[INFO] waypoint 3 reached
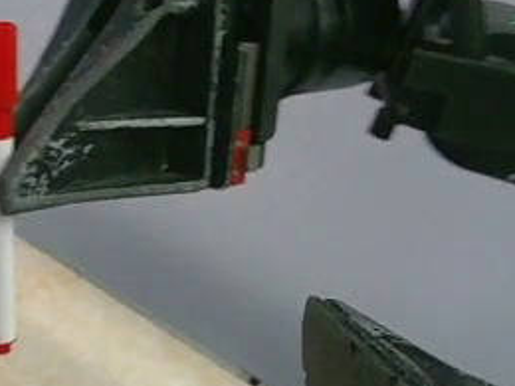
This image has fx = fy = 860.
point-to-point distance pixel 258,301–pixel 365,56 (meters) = 0.495
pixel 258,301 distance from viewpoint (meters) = 0.827
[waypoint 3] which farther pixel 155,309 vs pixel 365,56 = pixel 155,309
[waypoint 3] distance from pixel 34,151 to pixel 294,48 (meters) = 0.114
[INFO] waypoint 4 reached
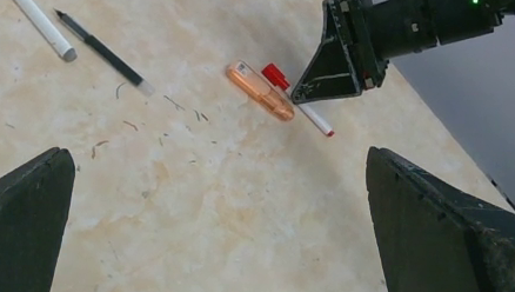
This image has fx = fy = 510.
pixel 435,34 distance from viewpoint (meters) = 0.454
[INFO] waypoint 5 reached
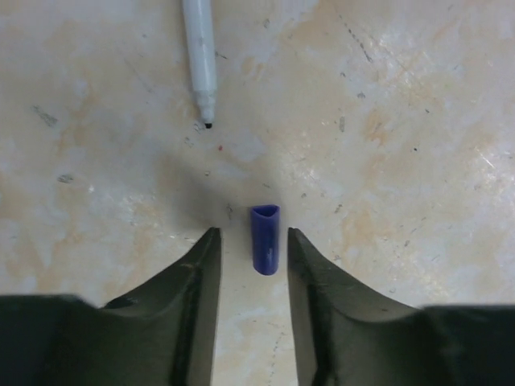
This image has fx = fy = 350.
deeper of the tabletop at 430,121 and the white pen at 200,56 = tabletop
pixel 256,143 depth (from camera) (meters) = 0.143
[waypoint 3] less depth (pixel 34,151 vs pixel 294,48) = pixel 34,151
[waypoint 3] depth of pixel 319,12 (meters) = 0.331
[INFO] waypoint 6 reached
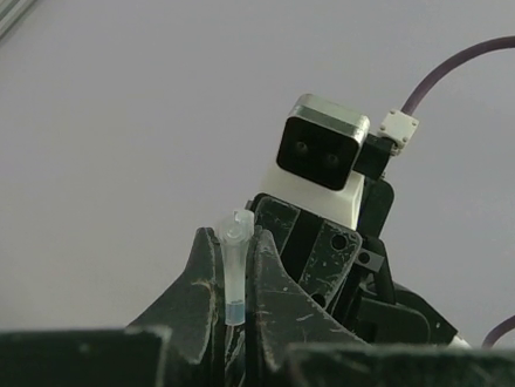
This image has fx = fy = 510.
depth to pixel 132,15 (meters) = 0.784
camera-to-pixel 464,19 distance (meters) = 0.762
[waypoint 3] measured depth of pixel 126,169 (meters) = 0.285
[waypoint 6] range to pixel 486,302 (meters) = 0.729
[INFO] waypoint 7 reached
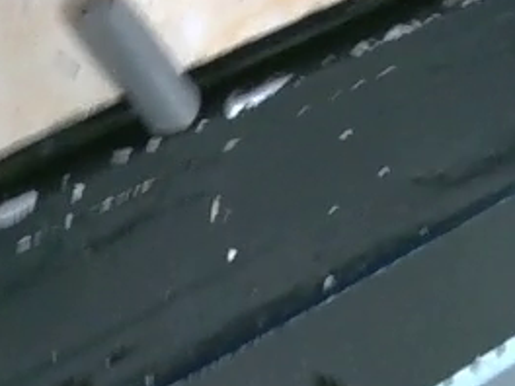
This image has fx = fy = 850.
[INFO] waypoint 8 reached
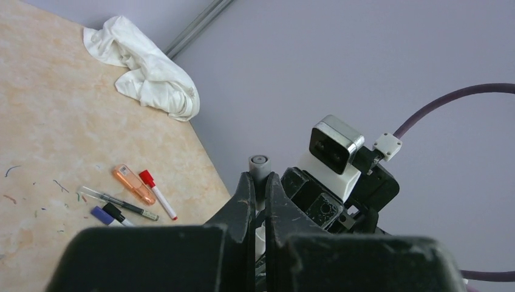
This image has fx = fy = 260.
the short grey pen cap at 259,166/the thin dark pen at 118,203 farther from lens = thin dark pen
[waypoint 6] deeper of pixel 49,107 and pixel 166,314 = pixel 49,107
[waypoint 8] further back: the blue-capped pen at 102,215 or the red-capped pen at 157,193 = red-capped pen
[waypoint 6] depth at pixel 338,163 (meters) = 0.271
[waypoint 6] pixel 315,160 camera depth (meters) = 0.273
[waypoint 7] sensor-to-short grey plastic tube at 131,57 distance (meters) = 0.179
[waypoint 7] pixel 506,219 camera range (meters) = 0.256
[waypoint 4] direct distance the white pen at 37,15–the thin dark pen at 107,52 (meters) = 0.070
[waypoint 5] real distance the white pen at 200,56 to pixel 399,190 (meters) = 0.104
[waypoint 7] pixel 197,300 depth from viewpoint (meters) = 0.211
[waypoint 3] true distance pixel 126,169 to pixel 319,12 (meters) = 0.099
